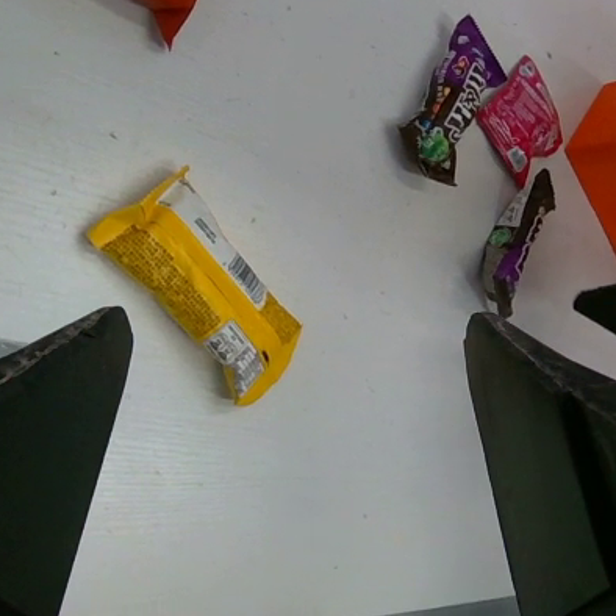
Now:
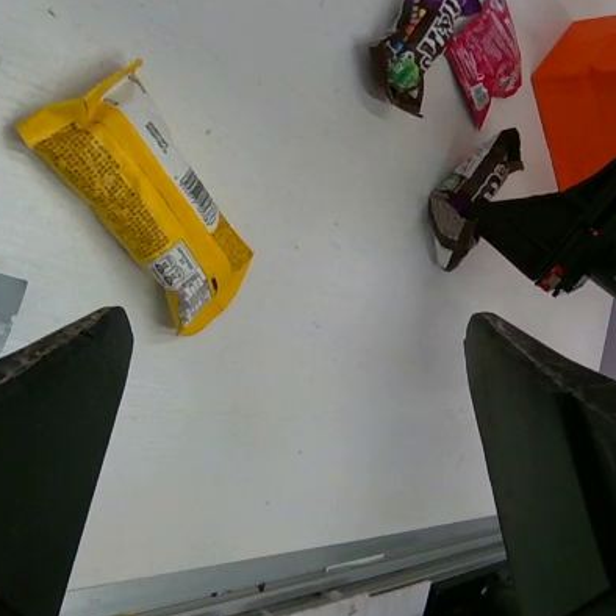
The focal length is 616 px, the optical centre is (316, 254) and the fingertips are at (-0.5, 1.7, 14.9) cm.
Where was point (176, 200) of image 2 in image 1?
[225, 284]
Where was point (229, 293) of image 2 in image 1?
[280, 364]
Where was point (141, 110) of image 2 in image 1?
[191, 208]
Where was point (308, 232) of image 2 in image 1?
[355, 302]
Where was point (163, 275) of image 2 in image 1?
[217, 351]
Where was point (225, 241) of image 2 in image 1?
[273, 317]
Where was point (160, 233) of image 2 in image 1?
[212, 314]
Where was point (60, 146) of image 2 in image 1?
[122, 245]
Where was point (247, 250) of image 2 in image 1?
[295, 324]
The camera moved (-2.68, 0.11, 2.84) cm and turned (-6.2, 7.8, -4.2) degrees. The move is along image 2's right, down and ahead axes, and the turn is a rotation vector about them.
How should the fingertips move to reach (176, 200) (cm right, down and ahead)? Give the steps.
In image 1: (225, 284)
Lens distortion: small
With the camera's turn undone = (225, 284) rotated by (6.2, -7.8, 4.2) degrees = (137, 207)
Parallax in x = 137 - 176 = -39 px
Pixels from centre = 137 - 316 = -179 px
Depth = (focal length * move right - pixels from centre * move ahead) / parallax = (616 * (-2.68) - (-179) * 2.84) / (-39) = (-1650.88 - (-508.36)) / (-39) = -1142.52 / (-39) = 29.3 cm
Right of the camera = (x - centre x) * depth / focal length = (176 - 316) * 29.3 / 616 = -6.7 cm
Down from the camera = (y - centre y) * depth / focal length = (200 - 254) * 29.3 / 616 = -2.6 cm
Offset = (right, down, depth) - fingertips = (-6.7, -2.6, 29.3) - (-0.5, 1.7, 14.9) = (-6.2, -4.3, 14.4) cm
Would closing now pinch that exact spot? no
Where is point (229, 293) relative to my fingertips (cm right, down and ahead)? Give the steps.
In image 1: (280, 364)
Lens distortion: small
With the camera's turn undone = (280, 364) rotated by (6.2, -7.8, 4.2) degrees = (190, 292)
Parallax in x = 190 - 229 = -39 px
Pixels from centre = 190 - 316 = -126 px
Depth = (focal length * move right - pixels from centre * move ahead) / parallax = (616 * (-2.68) - (-126) * 2.84) / (-39) = (-1650.88 - (-357.84)) / (-39) = -1293.04 / (-39) = 33.2 cm
Right of the camera = (x - centre x) * depth / focal length = (229 - 316) * 33.2 / 616 = -4.7 cm
Down from the camera = (y - centre y) * depth / focal length = (293 - 254) * 33.2 / 616 = 2.1 cm
Offset = (right, down, depth) - fingertips = (-4.7, 2.1, 33.2) - (-0.5, 1.7, 14.9) = (-4.2, 0.4, 18.3) cm
Would closing now pinch that exact spot? no
